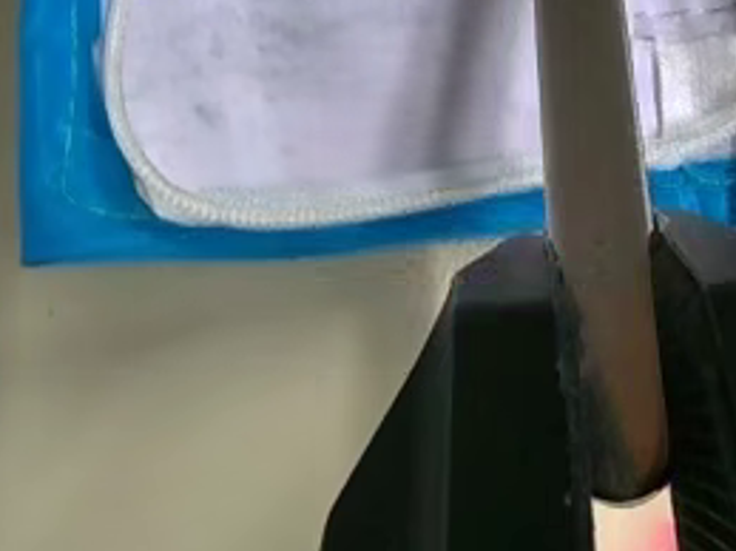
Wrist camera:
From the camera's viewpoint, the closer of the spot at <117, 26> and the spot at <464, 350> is the spot at <464, 350>.
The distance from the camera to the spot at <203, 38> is 5.7 inches.
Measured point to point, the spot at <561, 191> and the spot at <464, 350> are 1.1 inches apart.
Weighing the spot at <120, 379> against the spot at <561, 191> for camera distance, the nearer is the spot at <561, 191>.
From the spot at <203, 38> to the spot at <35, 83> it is 0.8 inches.
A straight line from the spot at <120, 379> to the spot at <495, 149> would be 2.3 inches long.
